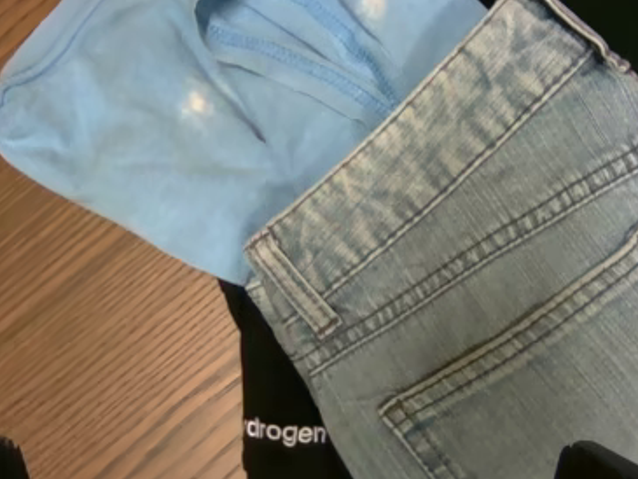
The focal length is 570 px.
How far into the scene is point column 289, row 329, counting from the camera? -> 250 mm
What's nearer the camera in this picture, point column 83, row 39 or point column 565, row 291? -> point column 565, row 291
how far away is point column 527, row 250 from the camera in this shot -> 230 mm
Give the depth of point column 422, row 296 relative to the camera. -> 235 mm
